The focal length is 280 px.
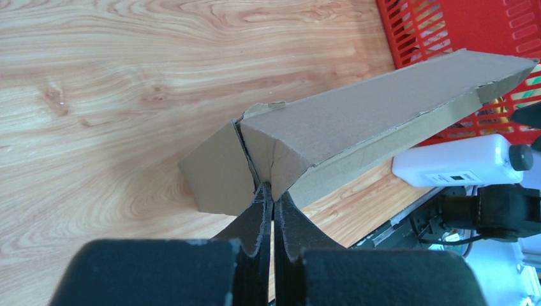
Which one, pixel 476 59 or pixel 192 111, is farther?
pixel 192 111

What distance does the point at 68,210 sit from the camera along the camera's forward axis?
0.25 meters

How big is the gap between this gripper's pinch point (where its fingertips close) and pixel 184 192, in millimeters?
183

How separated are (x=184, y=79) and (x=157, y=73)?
0.03 m

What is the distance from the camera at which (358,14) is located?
0.50m

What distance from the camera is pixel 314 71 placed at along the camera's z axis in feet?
1.40

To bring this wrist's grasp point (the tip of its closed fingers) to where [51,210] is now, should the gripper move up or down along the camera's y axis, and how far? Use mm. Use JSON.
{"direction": "down", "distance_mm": 31}

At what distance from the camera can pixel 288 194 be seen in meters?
0.12

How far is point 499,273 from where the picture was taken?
63.4 cm

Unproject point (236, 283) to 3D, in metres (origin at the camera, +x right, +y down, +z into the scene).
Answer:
(-0.005, 0.016, 0.034)

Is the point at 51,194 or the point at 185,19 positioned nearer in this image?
the point at 51,194

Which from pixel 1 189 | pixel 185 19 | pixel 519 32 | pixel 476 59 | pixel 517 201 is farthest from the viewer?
pixel 517 201

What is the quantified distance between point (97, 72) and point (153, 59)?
0.06 meters

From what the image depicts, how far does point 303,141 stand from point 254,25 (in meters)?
0.32

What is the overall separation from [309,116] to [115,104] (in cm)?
22.8

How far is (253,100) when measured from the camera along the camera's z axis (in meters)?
0.36

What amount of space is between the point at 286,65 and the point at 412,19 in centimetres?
25.7

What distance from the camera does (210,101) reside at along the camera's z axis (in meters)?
0.33

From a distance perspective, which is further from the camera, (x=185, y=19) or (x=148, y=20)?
(x=185, y=19)

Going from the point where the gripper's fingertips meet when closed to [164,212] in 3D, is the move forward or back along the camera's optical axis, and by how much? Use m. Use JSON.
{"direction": "forward", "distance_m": 0.139}

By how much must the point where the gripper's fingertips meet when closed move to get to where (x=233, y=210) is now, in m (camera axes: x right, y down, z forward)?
(-0.029, 0.022, 0.050)

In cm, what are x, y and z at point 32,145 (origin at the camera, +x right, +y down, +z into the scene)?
(-21.5, -0.9, 24.0)

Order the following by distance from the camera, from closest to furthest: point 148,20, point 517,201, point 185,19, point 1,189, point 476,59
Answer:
point 1,189, point 476,59, point 148,20, point 185,19, point 517,201

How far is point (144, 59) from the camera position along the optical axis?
0.980ft

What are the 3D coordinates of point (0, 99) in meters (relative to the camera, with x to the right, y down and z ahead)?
(-0.235, -0.048, 0.234)

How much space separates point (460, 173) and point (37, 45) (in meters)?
0.53

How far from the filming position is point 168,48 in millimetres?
314
